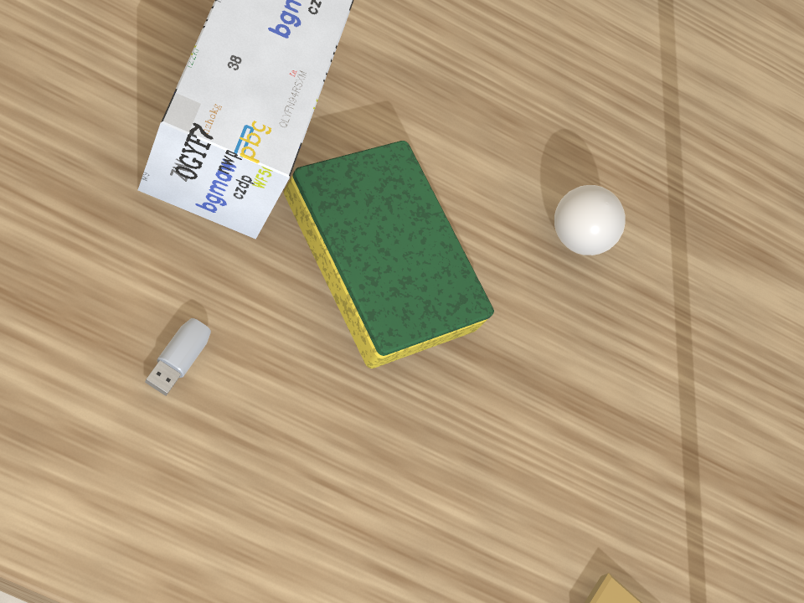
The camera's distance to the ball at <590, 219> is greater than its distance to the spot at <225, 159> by 0.09 metres.
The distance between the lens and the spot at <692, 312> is 0.71 metres.
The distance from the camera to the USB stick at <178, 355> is 0.57 metres.
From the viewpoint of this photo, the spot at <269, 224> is 0.63 metres away.
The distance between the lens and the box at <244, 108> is 0.57 metres.
